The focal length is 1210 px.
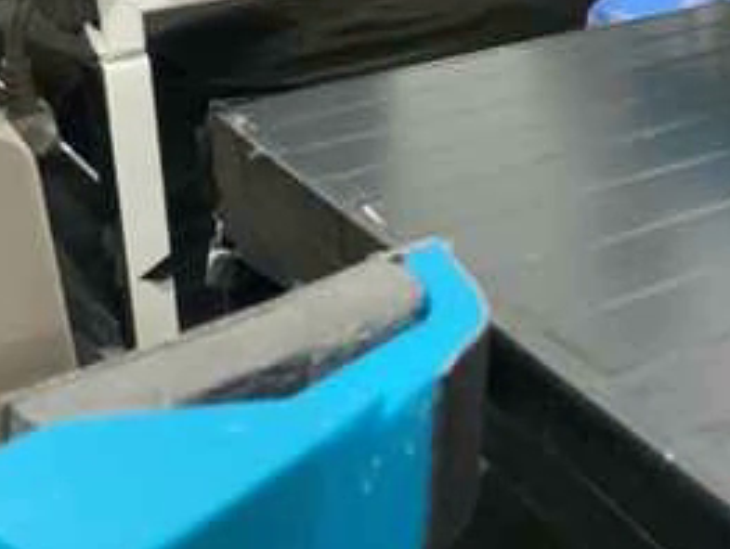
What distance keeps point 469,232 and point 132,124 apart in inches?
8.14

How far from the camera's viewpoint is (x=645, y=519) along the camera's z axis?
6.19 inches

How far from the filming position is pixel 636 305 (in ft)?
0.60

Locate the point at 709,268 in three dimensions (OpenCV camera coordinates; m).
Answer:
(0.052, -0.001, 0.190)

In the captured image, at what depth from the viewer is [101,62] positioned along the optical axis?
0.37 m

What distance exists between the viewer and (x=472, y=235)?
20.4cm

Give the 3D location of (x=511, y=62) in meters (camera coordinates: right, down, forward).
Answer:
(0.034, -0.049, 0.279)

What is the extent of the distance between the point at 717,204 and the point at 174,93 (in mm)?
265

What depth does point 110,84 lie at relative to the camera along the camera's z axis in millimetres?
377

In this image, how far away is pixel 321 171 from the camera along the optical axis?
0.23 m

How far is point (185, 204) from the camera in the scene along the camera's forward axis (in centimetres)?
41.3

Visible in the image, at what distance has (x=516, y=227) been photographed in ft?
0.68

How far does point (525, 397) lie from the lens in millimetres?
175

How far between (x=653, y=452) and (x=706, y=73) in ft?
0.45

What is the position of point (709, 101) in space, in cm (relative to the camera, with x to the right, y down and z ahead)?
(7.1, -3.6, 25.4)
